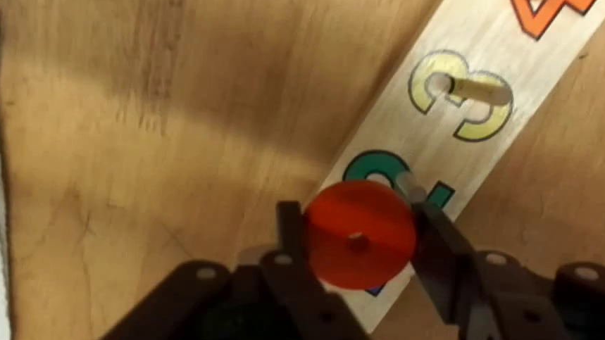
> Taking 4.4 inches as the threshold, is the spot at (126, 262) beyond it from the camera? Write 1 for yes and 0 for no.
1
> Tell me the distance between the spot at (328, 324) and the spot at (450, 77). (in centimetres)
roughly 13.2 centimetres
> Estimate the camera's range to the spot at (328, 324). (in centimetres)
roughly 9.5 centimetres
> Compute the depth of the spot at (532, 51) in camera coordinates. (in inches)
roughly 7.8 inches
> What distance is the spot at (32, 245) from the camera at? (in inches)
roughly 8.8 inches
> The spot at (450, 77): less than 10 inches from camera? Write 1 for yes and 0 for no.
1
